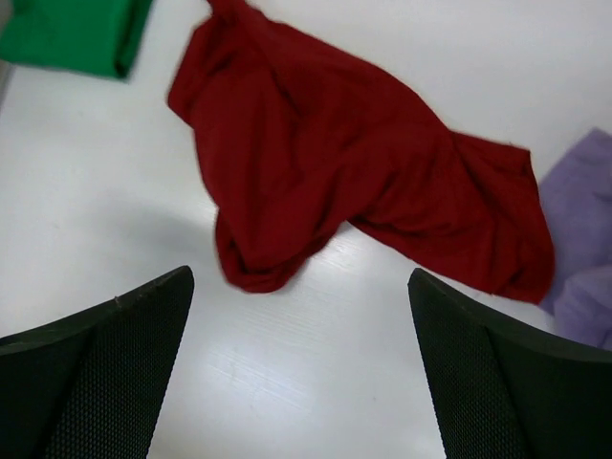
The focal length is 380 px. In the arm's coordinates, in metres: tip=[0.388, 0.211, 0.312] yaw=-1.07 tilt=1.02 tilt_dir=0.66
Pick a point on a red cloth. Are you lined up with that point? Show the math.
Red cloth: pixel (313, 141)
Going straight down, the gripper lands at: (374, 274)
Gap right in the image ≈ -0.062 m
Gap up in the image ≈ 0.148 m
Image right, in the arm's axes = (cos(yaw), sin(yaw)) = (cos(-1.07), sin(-1.07)) = (0.480, -0.877)
Image up, in the arm's axes = (-sin(yaw), cos(yaw)) = (0.877, 0.480)
Move = gap right * image right + gap up * image up = -0.062 * (0.480, -0.877) + 0.148 * (0.877, 0.480) = (0.100, 0.125) m
Target = tip + move = (0.388, 0.211) + (0.100, 0.125) = (0.488, 0.336) m
Distance to move = sqrt(0.100^2 + 0.125^2) = 0.160 m
Lined up (within 0.02 m)? 0.160 >= 0.02, so no
